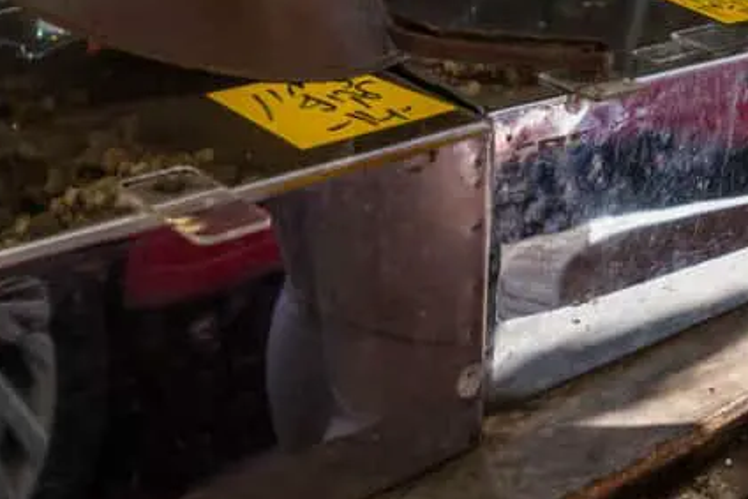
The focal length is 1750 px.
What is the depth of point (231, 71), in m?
0.915
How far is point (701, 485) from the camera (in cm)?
169.4
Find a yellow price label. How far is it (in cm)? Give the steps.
Location: (329, 108)
Opposite edges: (207, 96), (454, 108)
Size in the image = √((454 - 207)² + (108 - 96)²) = 247 px
Real size ≈ 13.0 cm
Depth = focal length × real size / size in the image = 1750 × 13.0 / 247 = 92.1 cm
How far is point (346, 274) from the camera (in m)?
0.897
